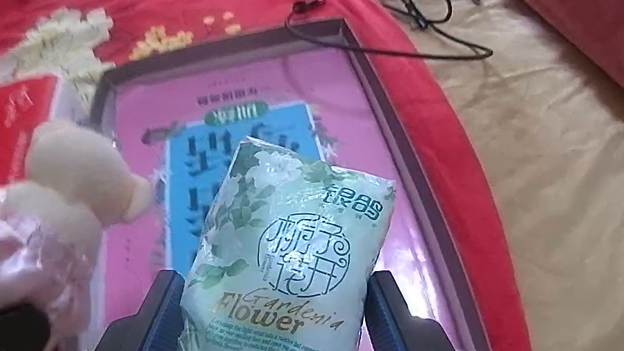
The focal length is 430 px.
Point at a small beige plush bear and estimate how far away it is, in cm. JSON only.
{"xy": [27, 240], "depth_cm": 12.2}
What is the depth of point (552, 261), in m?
0.237
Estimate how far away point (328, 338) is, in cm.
10.1
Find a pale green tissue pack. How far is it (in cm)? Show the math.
Pixel: (293, 234)
Edge pixels: (194, 262), (363, 302)
Apparent size = sqrt((363 - 194)^2 + (302 - 262)^2) = 174 px
Actual size: about 4.8 cm
Depth = focal length * actual size / apparent size = 430 * 4.8 / 174 = 11.9 cm
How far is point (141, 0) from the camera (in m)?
0.499
